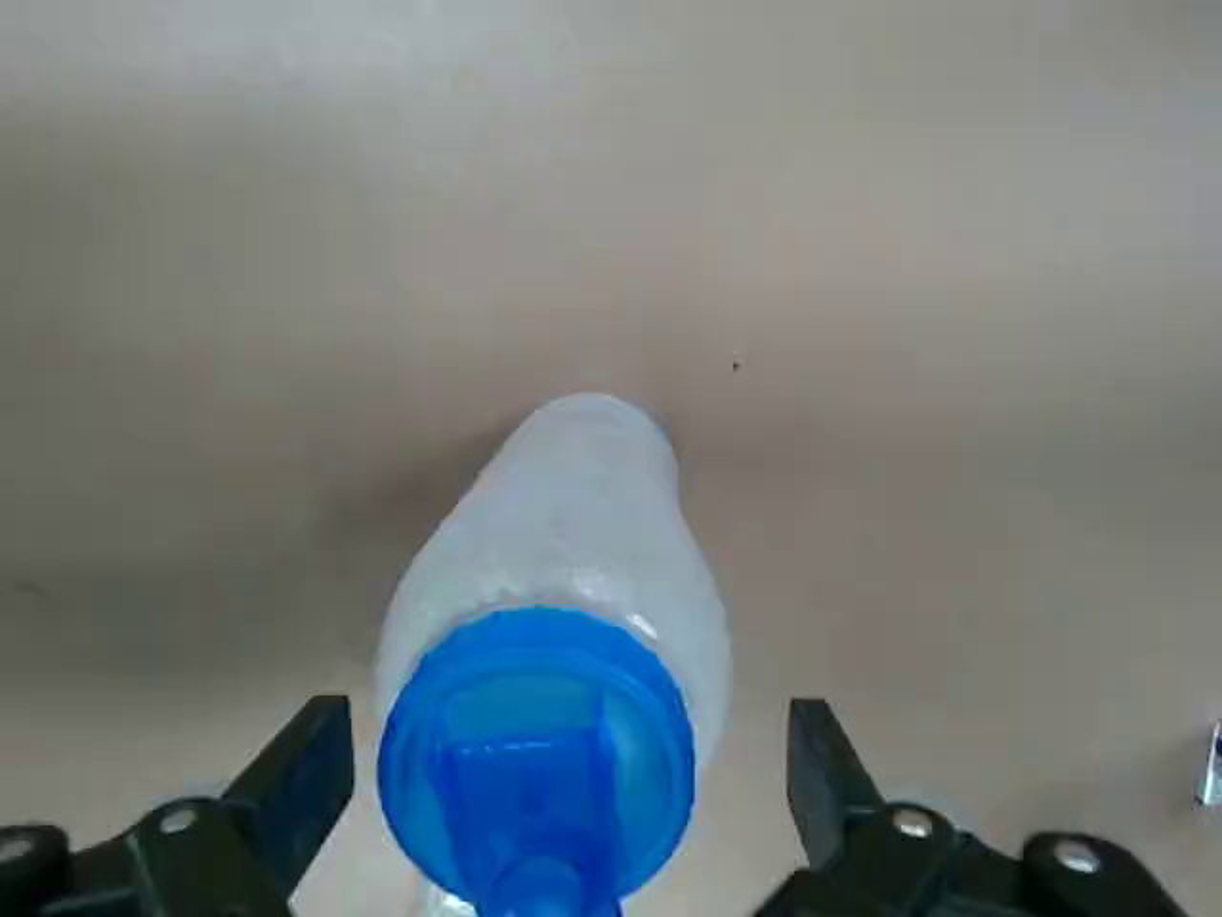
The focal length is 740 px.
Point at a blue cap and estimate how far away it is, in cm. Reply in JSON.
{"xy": [537, 763], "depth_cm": 12.4}
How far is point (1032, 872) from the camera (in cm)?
9.1
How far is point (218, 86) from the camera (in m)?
0.331
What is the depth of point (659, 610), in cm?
16.5
